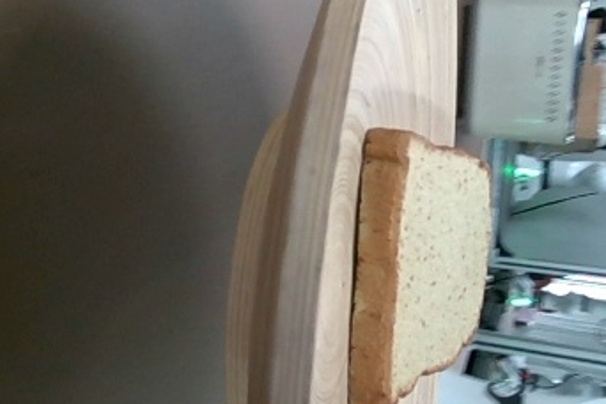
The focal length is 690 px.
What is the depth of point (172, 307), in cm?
31.5
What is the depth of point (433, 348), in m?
0.213
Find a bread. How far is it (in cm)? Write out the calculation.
Location: (427, 195)
Edge pixels: (414, 386), (429, 142)
Apparent span = √((429 − 414)² + (386 − 142)²) = 244 px
Actual span ≈ 7.4 cm
Distance = focal length × actual span ÷ apparent span = 690 × 7.4 ÷ 244 = 20.9 cm
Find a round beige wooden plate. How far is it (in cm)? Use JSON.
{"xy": [380, 64], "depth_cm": 22.4}
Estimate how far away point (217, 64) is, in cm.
33.1
